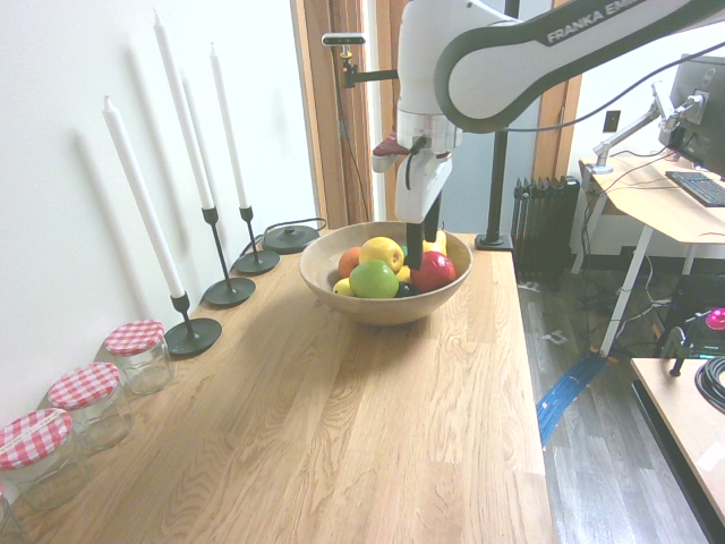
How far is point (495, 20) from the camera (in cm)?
49.8
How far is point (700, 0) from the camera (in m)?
0.359
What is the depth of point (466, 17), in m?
0.503
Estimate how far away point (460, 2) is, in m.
0.497
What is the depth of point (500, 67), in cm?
41.8
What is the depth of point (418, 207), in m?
0.560
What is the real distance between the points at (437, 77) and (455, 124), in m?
0.051
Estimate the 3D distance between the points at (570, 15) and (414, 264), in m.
0.366
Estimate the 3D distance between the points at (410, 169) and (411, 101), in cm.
9.1
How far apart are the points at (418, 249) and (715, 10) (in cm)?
39.3
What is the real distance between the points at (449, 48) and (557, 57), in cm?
10.3
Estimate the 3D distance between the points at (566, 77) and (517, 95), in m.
0.045
